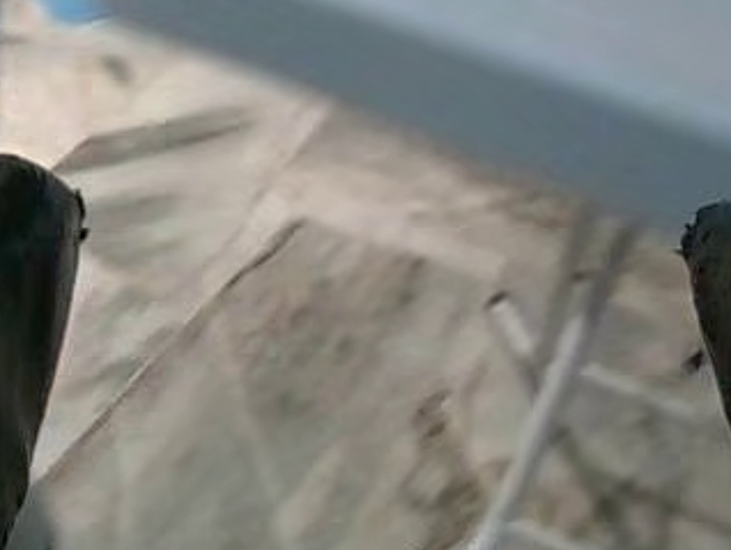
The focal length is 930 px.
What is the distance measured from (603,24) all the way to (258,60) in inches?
4.75

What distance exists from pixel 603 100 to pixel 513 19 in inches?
1.58

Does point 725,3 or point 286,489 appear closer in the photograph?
point 725,3

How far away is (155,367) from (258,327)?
138 mm

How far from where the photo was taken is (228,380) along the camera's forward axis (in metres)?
1.094

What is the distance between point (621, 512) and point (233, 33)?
2.759ft

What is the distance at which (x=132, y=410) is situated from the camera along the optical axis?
104.3cm

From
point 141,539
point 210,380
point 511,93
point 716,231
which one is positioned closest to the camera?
point 716,231

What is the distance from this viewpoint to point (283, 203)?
1339 mm

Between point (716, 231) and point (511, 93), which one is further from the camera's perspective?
point (511, 93)

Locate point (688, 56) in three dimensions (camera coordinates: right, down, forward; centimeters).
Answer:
(10.2, -7.0, 29.8)

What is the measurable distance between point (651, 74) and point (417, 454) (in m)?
0.810

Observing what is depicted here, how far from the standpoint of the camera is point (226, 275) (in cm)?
122.1

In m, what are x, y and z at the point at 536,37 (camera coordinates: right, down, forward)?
(0.054, -0.075, 0.294)

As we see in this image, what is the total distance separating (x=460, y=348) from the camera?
46.45 inches

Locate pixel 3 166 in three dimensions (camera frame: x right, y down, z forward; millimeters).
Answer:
(-38, -11, 95)

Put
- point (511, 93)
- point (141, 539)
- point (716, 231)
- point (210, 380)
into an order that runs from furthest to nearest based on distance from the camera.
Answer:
point (210, 380), point (141, 539), point (511, 93), point (716, 231)

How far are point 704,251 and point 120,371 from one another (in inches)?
40.72

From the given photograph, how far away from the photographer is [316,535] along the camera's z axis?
3.160 ft

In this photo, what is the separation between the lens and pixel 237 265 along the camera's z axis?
1.235 meters

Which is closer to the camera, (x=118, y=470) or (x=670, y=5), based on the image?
(x=670, y=5)

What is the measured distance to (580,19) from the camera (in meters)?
0.308

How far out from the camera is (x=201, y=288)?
1194 mm
